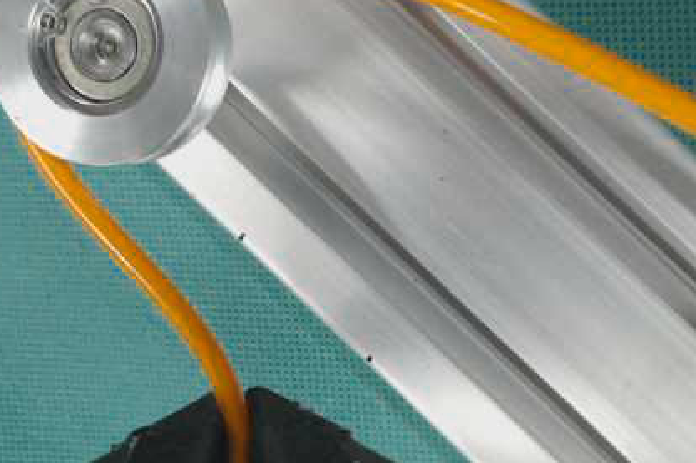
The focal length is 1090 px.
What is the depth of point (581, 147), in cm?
17.6
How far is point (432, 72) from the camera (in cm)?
17.4
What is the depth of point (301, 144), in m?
0.180
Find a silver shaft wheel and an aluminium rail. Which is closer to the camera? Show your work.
Silver shaft wheel: at (106, 50), depth ~ 14.5 cm
Aluminium rail: at (460, 243), depth ~ 18.1 cm
Compare the depths: 14.5 < 18.1
Closer to the camera: silver shaft wheel
